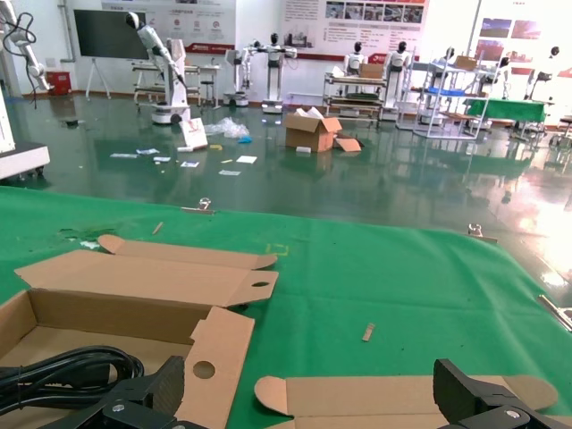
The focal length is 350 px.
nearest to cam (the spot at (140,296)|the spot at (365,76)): spot at (140,296)
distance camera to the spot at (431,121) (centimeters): 497
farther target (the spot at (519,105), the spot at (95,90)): spot at (95,90)
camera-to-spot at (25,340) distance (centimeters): 40
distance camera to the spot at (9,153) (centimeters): 249
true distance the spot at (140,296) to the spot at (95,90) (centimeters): 673
